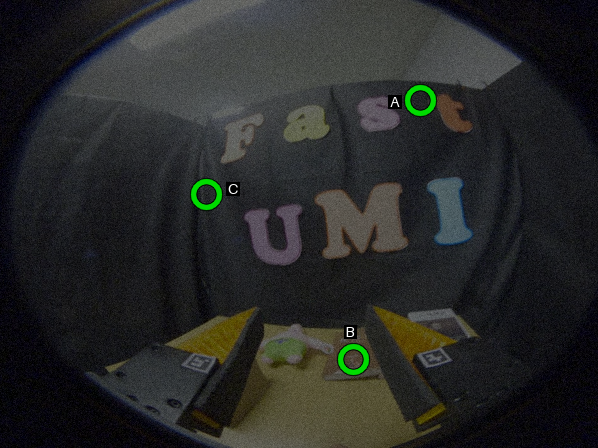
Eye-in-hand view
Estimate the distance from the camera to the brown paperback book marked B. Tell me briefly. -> Roughly 0.433 metres.
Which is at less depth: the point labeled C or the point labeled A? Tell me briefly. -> the point labeled A
